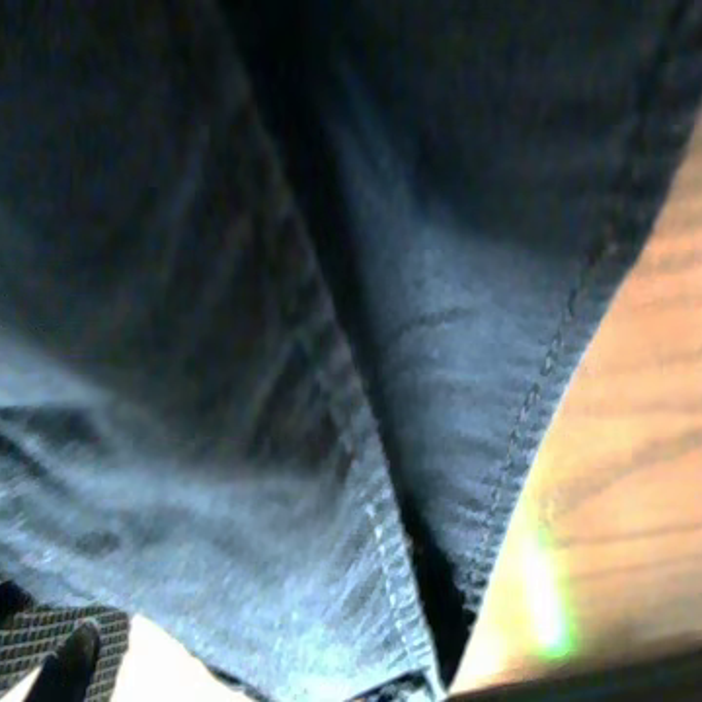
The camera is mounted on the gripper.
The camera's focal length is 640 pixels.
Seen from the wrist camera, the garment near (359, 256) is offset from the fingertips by 0.7 cm to the left.
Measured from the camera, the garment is 6.2 cm away.
